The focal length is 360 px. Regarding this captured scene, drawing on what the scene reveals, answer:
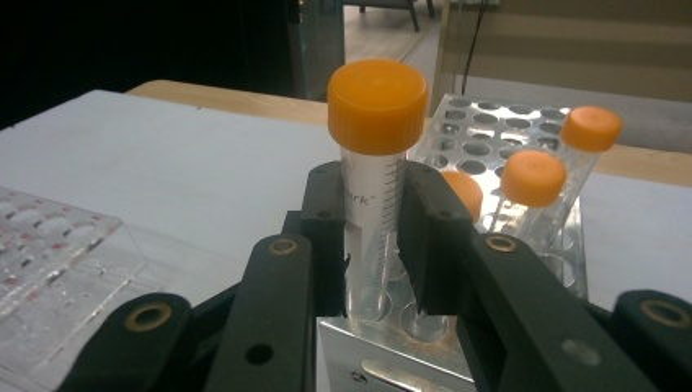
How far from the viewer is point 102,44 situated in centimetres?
106.6

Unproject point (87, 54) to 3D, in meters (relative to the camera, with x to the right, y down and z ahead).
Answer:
(-0.756, -0.413, 1.031)

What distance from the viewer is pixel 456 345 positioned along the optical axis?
0.449ft

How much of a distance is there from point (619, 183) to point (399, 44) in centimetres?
287.7

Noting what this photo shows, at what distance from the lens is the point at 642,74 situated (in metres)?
1.195

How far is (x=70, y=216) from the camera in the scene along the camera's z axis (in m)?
0.210

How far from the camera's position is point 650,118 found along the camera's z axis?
72.38 inches

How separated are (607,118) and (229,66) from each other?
146.0 cm

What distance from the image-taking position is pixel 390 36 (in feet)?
10.198

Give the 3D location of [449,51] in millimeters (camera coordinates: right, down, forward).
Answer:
(419, -581, 1423)

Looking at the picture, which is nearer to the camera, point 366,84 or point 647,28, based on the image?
point 366,84

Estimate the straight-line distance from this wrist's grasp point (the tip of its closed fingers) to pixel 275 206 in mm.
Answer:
217

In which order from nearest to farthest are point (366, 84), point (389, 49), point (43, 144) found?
point (366, 84) → point (43, 144) → point (389, 49)

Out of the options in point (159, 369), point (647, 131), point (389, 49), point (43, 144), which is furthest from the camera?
point (389, 49)

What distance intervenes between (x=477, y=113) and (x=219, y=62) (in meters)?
1.330

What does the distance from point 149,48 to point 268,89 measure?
0.468m

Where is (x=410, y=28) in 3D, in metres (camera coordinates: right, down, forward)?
(0.608, -1.565, 3.310)

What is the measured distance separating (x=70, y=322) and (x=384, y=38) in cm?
326.2

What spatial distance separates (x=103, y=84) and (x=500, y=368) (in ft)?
4.413

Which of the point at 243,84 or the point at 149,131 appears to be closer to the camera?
the point at 149,131

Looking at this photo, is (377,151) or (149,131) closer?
(377,151)

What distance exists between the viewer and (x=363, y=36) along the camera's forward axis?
10.245ft

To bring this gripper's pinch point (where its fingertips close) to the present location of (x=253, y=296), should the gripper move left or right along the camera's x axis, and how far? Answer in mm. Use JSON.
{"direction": "left", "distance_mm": 24}

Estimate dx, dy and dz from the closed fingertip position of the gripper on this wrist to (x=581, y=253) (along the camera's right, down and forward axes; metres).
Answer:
(0.105, 0.021, 0.057)

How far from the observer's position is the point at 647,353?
0.169 feet

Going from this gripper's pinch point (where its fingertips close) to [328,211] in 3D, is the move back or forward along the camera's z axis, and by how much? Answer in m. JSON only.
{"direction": "back", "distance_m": 0.037}

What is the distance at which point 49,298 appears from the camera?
0.213m
